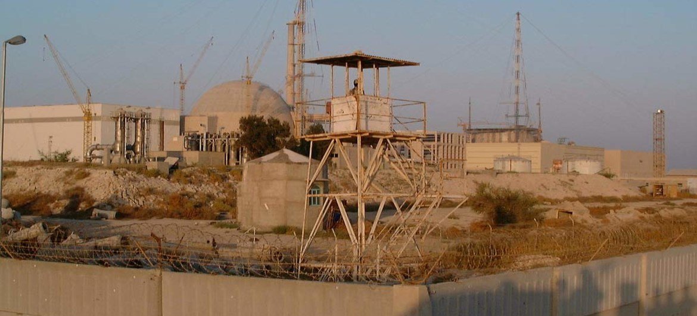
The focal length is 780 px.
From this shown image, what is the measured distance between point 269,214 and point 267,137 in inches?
1187

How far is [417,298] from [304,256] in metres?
5.43

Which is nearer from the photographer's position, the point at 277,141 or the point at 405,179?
the point at 405,179

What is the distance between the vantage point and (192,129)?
75.6 m

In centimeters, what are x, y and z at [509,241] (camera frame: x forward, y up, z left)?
(1862, -198, -384)

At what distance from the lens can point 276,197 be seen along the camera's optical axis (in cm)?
3309

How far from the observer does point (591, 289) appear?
15.1 metres

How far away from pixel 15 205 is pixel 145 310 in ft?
106

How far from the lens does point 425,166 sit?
19.5 meters

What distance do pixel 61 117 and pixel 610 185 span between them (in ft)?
166

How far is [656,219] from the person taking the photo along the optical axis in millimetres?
27859

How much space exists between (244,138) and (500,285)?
169 ft

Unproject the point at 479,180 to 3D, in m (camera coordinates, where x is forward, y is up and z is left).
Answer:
(64.25, -1.89, -10.75)

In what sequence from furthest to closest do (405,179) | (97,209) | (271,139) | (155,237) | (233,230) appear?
(271,139) > (97,209) > (233,230) > (405,179) > (155,237)

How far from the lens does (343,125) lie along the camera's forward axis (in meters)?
18.4

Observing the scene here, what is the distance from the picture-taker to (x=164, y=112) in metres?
74.6

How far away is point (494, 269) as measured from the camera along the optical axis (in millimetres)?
14945

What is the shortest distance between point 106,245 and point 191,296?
5.71m

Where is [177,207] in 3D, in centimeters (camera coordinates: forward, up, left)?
(4175, -266, 912)

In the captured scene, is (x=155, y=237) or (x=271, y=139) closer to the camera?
(x=155, y=237)

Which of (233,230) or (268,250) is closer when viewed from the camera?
(268,250)

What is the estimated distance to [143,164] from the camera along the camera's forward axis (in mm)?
55031

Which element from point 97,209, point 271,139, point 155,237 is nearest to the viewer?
point 155,237
